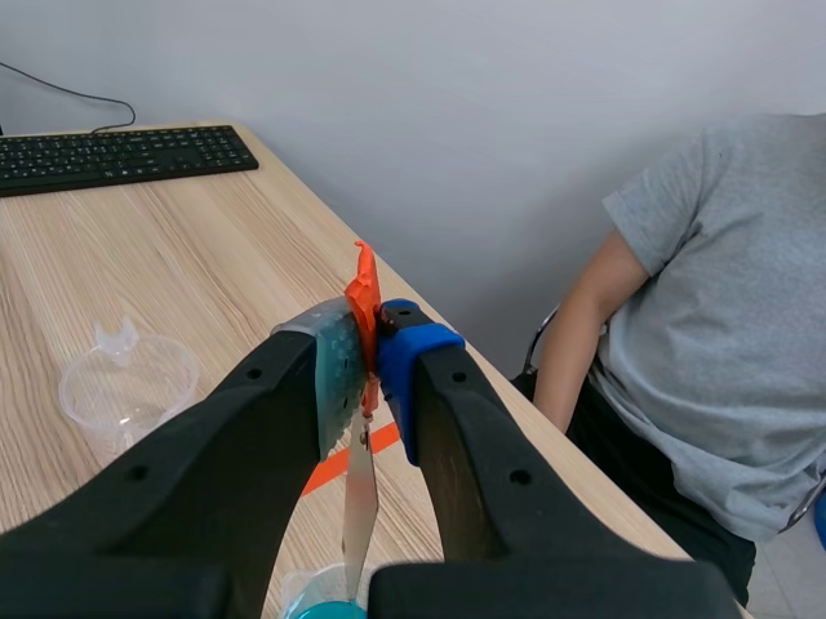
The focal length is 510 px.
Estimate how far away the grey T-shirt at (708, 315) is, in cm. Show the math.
Physical size ≈ 53.0 cm
Edges: (708, 130), (708, 508)
Size in pixels = 508 − 130 = 378 px
Depth = focal length × physical size / size in pixels = 510 × 53.0 / 378 = 71.5 cm
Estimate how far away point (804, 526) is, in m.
1.501
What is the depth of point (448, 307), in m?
1.148
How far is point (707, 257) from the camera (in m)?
0.685
